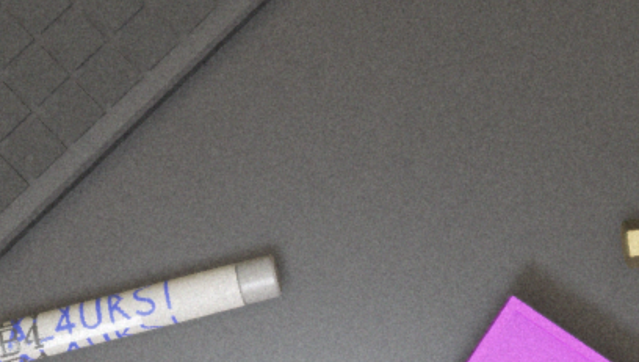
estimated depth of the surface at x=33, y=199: 0.600 metres.
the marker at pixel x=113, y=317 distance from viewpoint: 0.593 metres.
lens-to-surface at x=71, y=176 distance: 0.600 metres.
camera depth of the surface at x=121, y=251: 0.610 metres.
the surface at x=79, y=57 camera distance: 0.600 metres.
